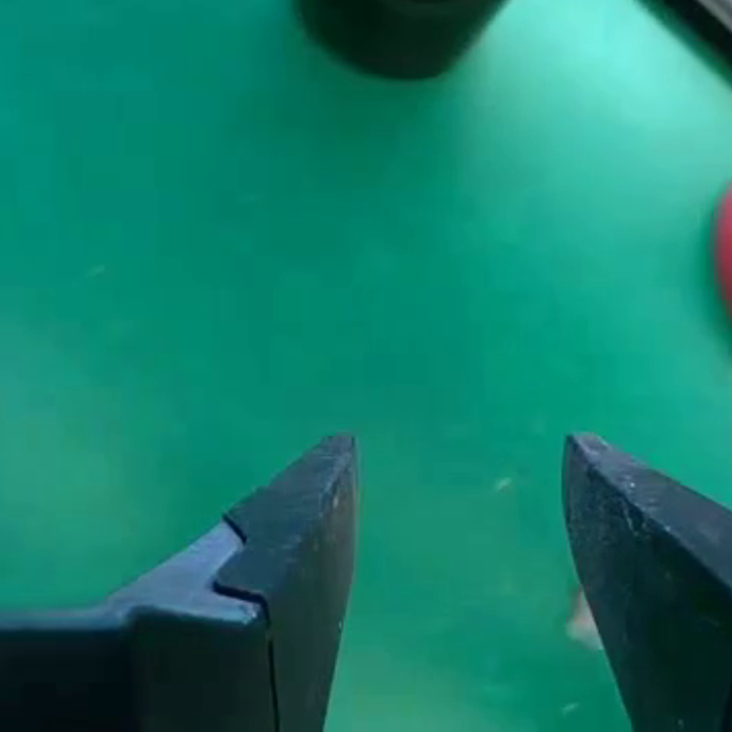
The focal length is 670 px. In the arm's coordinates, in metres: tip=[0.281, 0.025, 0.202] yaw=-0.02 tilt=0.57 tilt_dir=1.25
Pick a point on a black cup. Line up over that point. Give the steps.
Black cup: at (401, 33)
Spot straight below the gripper: (351, 479)
Offset right in the image: about 0.017 m
Offset up in the image: about 0.211 m
Image right, in the arm's axes = (cos(yaw), sin(yaw)) = (cos(-0.02), sin(-0.02)) = (1.000, -0.020)
Image up, in the arm's axes = (-sin(yaw), cos(yaw)) = (0.020, 1.000)
Move = offset right * image right + offset up * image up = 0.017 * (1.000, -0.020) + 0.211 * (0.020, 1.000) = (0.021, 0.211) m
New position = tip + move = (0.281, 0.025) + (0.021, 0.211) = (0.302, 0.236) m
Length of the move = sqrt(0.021^2 + 0.211^2) = 0.212 m
Lined up to begin with (within 0.02 m)? 0.212 >= 0.02, so no
